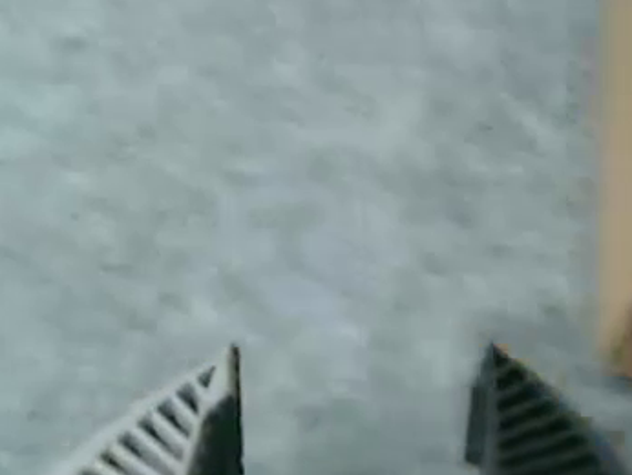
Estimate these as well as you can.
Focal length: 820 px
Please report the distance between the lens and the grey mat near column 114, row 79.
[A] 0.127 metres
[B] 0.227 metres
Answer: [B] 0.227 metres
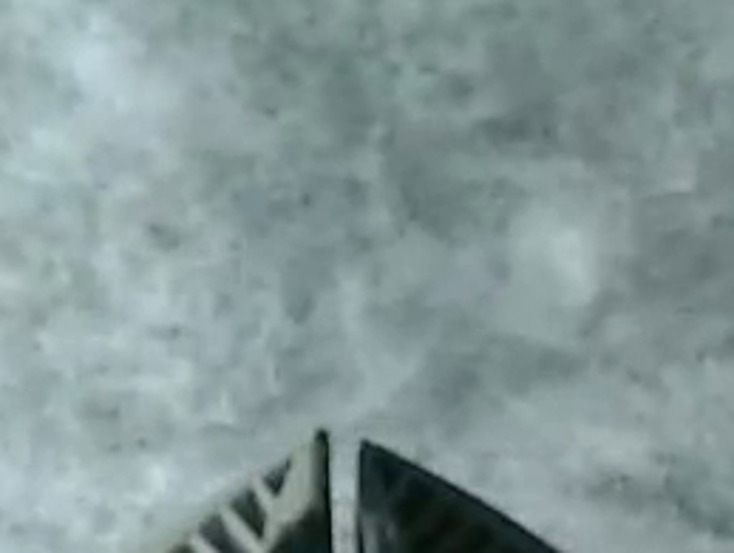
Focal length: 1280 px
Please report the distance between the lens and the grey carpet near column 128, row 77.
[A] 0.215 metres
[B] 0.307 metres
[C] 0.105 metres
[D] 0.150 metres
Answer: [C] 0.105 metres
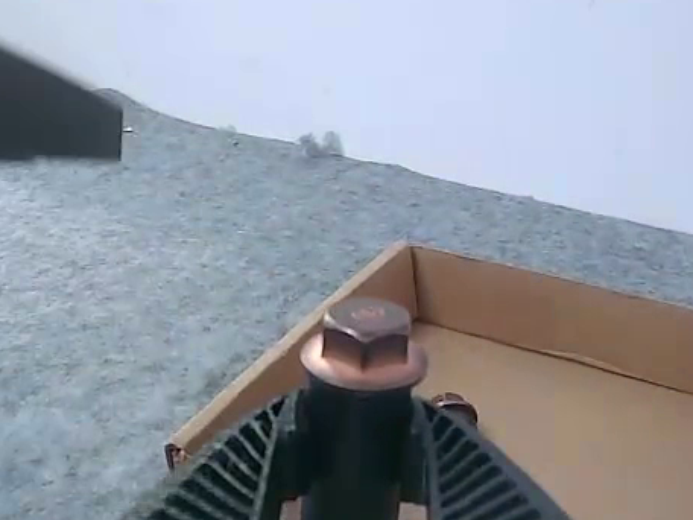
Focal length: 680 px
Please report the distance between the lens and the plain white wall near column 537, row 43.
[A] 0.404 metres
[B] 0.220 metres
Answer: [A] 0.404 metres
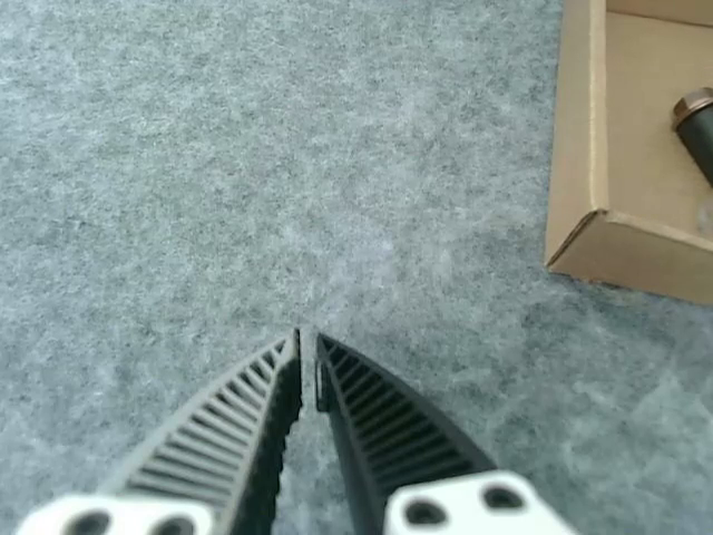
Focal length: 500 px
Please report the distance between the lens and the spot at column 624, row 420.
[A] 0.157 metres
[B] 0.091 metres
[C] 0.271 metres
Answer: [A] 0.157 metres
